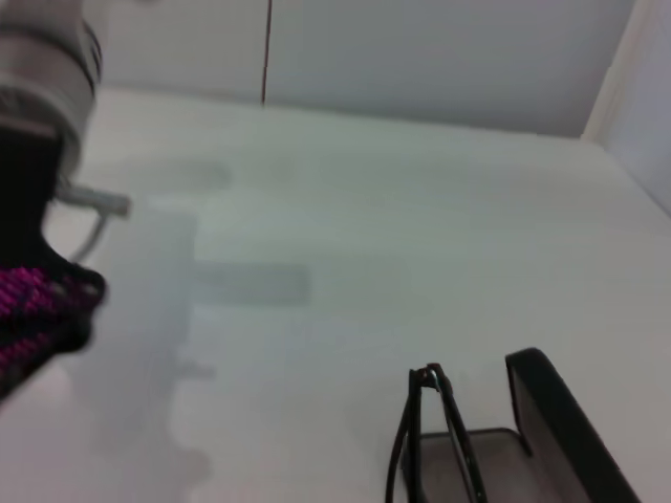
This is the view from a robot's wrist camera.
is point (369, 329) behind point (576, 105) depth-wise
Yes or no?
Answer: No.
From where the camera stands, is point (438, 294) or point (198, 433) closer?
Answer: Point (198, 433).
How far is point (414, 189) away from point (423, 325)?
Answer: Around 0.190 metres.
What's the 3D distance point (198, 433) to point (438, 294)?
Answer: Around 0.210 metres.
